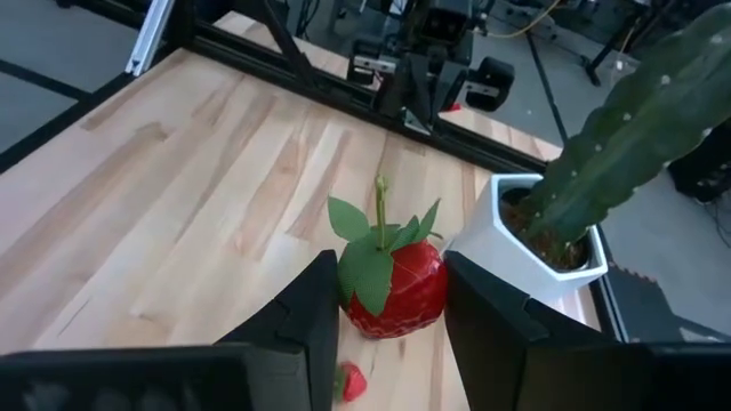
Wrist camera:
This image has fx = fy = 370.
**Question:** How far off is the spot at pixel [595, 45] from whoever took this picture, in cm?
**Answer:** ~441.3 cm

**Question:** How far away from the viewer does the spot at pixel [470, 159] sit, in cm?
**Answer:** ~65.8 cm

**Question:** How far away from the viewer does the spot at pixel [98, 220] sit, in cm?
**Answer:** ~37.4 cm

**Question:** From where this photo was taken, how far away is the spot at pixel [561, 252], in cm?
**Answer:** ~36.6 cm

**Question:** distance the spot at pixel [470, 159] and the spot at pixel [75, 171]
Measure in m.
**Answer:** ~0.566 m

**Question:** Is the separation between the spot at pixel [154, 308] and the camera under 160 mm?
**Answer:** no

